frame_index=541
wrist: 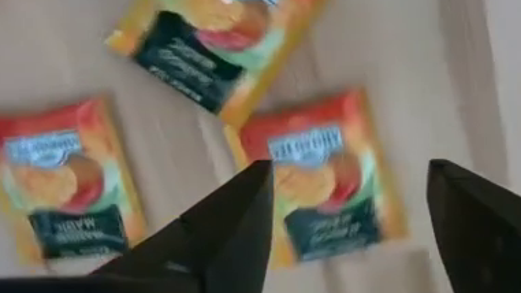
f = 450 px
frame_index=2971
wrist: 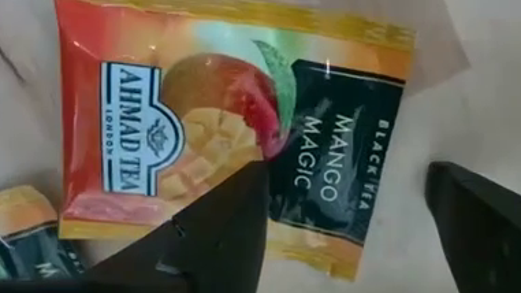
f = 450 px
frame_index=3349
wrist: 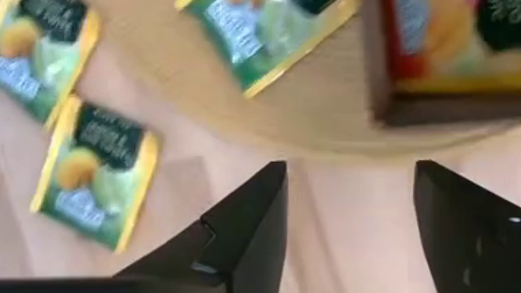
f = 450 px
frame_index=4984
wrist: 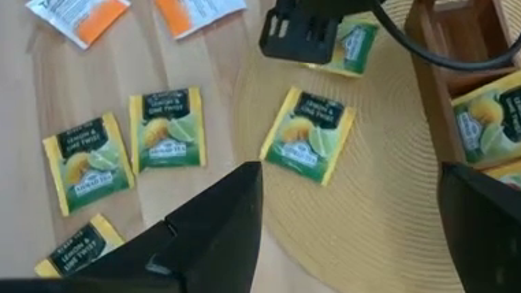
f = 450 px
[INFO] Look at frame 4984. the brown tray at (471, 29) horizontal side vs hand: right
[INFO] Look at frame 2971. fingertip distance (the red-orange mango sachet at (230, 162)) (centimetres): 3.2
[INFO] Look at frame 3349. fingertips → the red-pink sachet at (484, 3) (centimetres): 8.3
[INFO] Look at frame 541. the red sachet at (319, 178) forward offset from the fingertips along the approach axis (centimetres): 8.4
